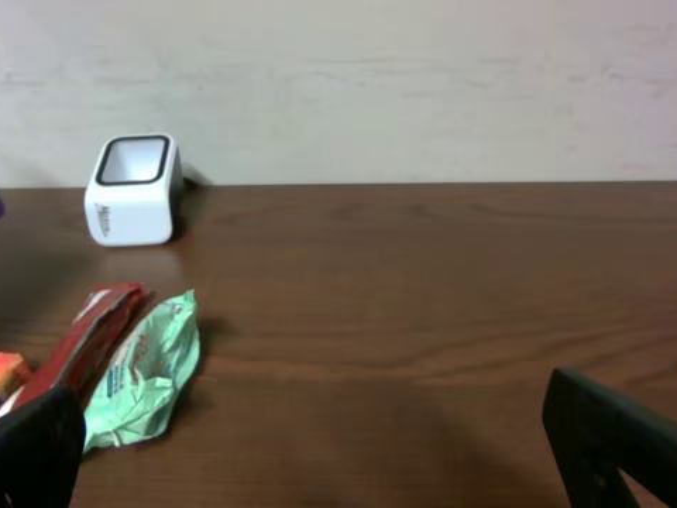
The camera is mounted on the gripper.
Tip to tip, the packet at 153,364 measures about 11 cm.
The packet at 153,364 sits 29 cm from the camera.
